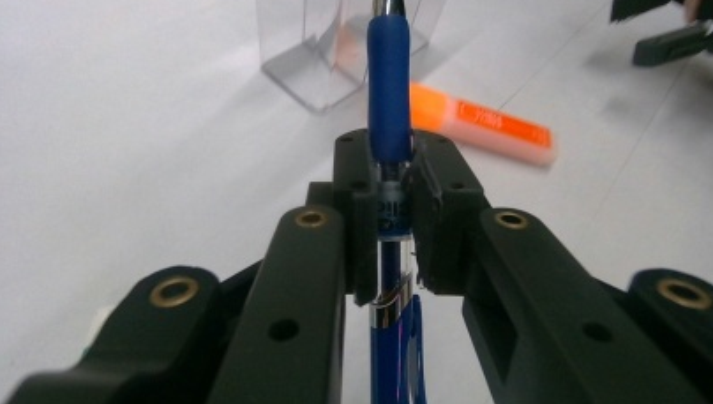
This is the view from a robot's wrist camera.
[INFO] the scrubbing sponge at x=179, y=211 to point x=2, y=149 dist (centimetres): no scrubbing sponge in this image
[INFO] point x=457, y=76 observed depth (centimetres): 28.5
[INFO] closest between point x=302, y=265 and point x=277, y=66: point x=302, y=265
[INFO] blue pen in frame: yes
